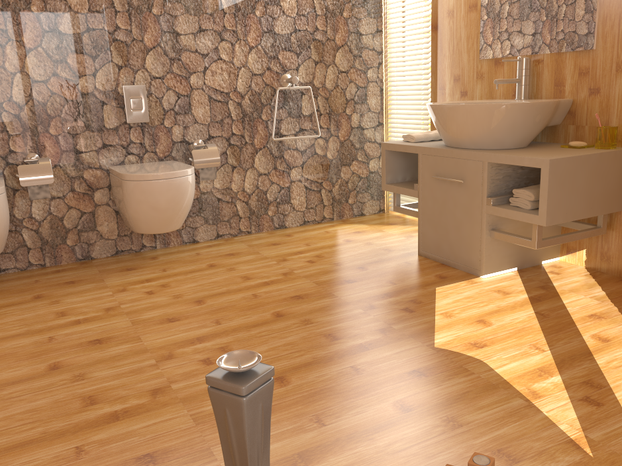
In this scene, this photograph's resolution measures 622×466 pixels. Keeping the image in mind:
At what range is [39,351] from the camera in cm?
211

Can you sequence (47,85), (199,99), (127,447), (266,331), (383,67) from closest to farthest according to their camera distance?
(127,447) → (266,331) → (47,85) → (199,99) → (383,67)

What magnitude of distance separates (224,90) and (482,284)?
1844 millimetres

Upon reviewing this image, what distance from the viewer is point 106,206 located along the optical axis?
3.24 m

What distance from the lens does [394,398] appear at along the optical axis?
1.68 m

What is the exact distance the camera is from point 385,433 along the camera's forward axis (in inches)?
59.6

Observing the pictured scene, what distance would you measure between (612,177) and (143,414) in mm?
2050

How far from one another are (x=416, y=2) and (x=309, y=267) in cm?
180

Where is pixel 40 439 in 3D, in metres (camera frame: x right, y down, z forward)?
(-0.72, 0.55, 1.56)

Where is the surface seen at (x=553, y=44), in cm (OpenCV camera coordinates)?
(113, -88, 274)

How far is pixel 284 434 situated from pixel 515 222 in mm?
1653

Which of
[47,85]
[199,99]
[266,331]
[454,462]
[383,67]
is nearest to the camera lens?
[454,462]

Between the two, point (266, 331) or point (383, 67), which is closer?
point (266, 331)

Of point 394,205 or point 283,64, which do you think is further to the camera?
point 283,64

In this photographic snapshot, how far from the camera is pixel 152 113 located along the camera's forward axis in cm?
326

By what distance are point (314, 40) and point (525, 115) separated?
1.58m

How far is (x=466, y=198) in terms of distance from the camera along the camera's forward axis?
2704 millimetres

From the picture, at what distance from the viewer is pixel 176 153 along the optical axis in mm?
3365

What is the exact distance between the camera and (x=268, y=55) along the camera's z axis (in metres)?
3.51

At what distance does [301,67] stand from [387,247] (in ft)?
4.11

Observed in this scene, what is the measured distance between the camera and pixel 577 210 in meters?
2.39

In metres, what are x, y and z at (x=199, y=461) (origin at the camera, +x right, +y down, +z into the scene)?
(-0.27, 0.56, 1.43)

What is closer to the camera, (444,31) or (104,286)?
(104,286)
